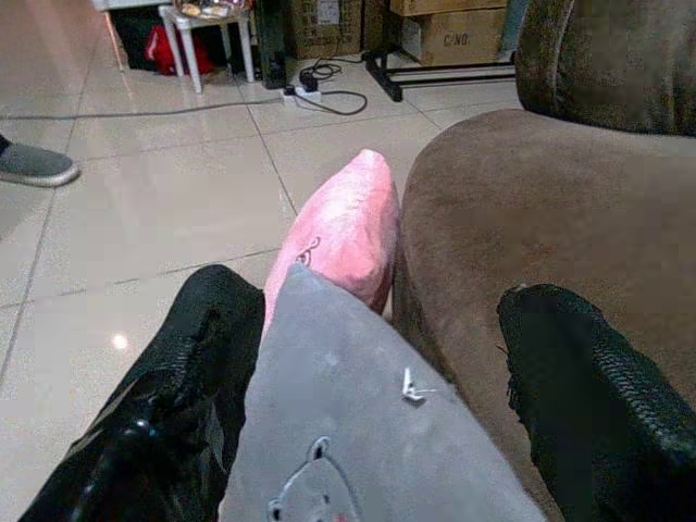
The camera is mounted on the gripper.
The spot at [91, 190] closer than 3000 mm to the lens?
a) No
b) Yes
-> b
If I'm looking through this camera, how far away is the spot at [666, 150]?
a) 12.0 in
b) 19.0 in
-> b
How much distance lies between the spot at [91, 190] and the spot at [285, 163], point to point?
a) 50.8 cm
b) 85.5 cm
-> a
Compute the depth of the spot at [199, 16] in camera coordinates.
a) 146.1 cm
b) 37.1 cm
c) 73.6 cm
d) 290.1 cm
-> a
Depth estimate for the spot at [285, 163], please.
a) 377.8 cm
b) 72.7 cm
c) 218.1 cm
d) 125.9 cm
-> d
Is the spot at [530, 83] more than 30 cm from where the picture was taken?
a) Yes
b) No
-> a
